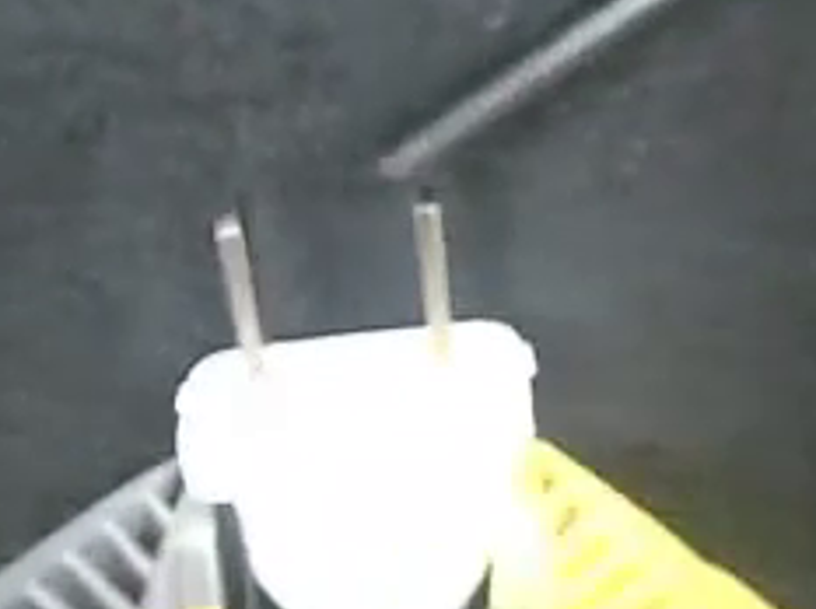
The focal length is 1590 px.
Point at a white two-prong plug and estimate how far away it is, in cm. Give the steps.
Location: (365, 453)
Edge pixels: (204, 498), (523, 498)
Size in the image = 523 - 204 = 319 px
Physical size ≈ 2.4 cm
Distance from the camera = focal length · physical size / size in the image = 1590 · 2.4 / 319 = 12.0 cm
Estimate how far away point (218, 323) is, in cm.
12.3
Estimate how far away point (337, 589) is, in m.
0.117
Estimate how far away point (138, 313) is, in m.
0.122
